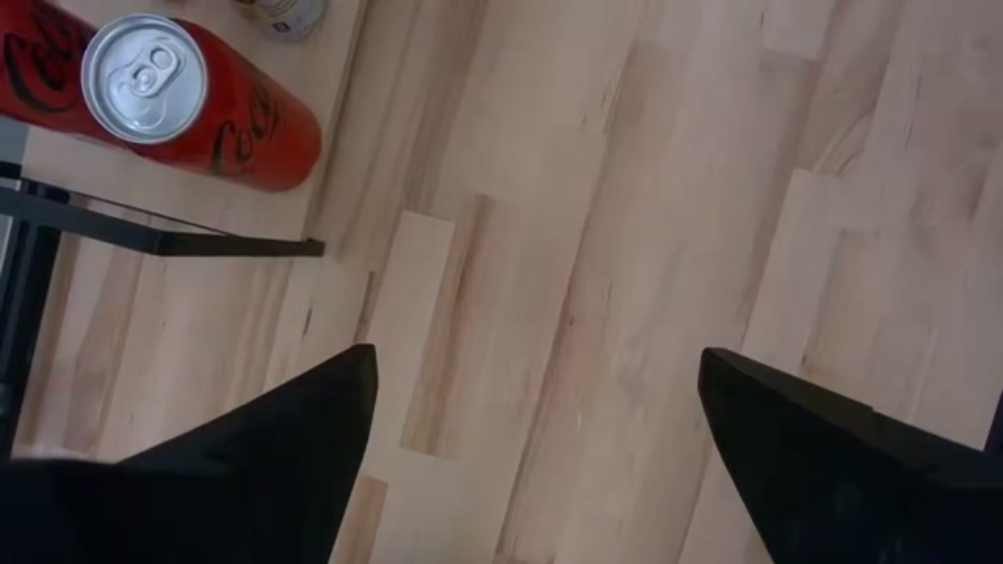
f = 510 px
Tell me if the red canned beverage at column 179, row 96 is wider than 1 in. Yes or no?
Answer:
yes
